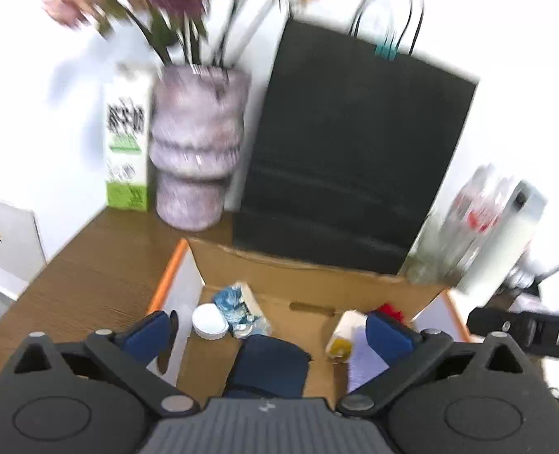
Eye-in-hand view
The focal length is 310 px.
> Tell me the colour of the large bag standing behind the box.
The large bag is black.
> is the green-white carton near column 124, row 143 further away than 200 mm from cam
Yes.
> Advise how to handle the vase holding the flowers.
Grip gently and keep upright
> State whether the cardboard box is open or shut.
Open
> So is the spot near column 272, row 365 further from the camera than 600 mm, would you say?
No.
